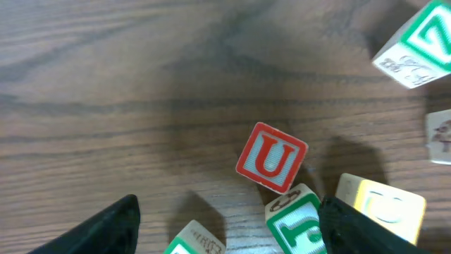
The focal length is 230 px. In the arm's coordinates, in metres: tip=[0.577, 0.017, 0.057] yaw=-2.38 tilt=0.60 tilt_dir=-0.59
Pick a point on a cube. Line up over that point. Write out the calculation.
Cube: at (292, 211)
Spot straight below the gripper: (238, 189)
Gap right in the image ≈ 0.031 m
Gap up in the image ≈ -0.007 m
Image right, in the arm's axes = (cos(yaw), sin(yaw)) = (cos(-2.38), sin(-2.38)) = (-0.724, -0.690)
Image up, in the arm's axes = (-sin(yaw), cos(yaw)) = (0.690, -0.724)
Move = gap right × image right + gap up × image up = 0.031 × (-0.724, -0.690) + (-0.007) × (0.690, -0.724) = (-0.027, -0.016) m
New position = tip + move = (0.577, 0.017) + (-0.027, -0.016) = (0.550, 0.001) m
Distance to move = √((-0.027)² + (-0.016)²) = 0.031 m
Already lined up (within 0.02 m)? 0.031 ≥ 0.02, so no
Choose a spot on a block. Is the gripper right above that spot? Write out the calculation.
Block: at (271, 158)
Spot straight below the gripper: (238, 189)
Gap right in the image ≈ 0.021 m
Gap up in the image ≈ 0.020 m
Image right, in the arm's axes = (cos(yaw), sin(yaw)) = (cos(-2.38), sin(-2.38)) = (-0.724, -0.690)
Image up, in the arm's axes = (-sin(yaw), cos(yaw)) = (0.690, -0.724)
Move = gap right × image right + gap up × image up = 0.021 × (-0.724, -0.690) + 0.020 × (0.690, -0.724) = (-0.001, -0.029) m
New position = tip + move = (0.577, 0.017) + (-0.001, -0.029) = (0.576, -0.012) m
Distance to move = √((-0.001)² + (-0.029)²) = 0.029 m
Lined up (within 0.02 m)? 0.029 ≥ 0.02, so no
